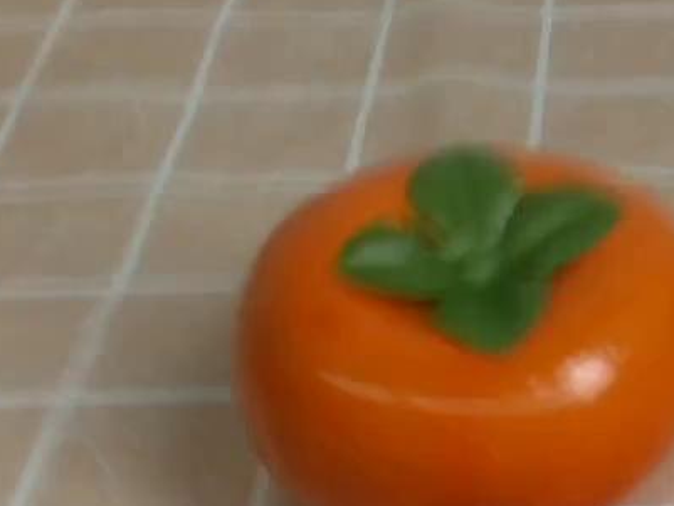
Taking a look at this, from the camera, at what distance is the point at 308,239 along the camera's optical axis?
28.6cm

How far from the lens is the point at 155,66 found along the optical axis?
18.52 inches

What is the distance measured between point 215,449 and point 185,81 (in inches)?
6.37

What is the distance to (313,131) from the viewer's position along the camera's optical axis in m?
0.429

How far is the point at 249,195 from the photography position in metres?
0.406

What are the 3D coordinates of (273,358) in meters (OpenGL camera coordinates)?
(-0.011, -0.019, -0.274)

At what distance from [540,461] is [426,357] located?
27mm

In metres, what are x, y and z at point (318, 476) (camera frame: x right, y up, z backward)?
(-0.003, -0.040, -0.276)

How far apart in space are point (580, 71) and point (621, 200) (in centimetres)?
14.9

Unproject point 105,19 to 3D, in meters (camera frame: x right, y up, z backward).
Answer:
(-0.070, 0.072, -0.500)

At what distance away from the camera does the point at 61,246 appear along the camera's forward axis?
39.9cm

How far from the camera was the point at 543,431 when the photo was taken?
0.867 feet

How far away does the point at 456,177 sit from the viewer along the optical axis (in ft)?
0.962

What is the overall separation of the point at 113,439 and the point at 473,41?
184mm

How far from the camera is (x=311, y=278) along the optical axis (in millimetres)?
279

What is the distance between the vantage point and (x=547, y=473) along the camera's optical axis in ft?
0.878

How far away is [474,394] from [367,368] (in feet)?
0.063
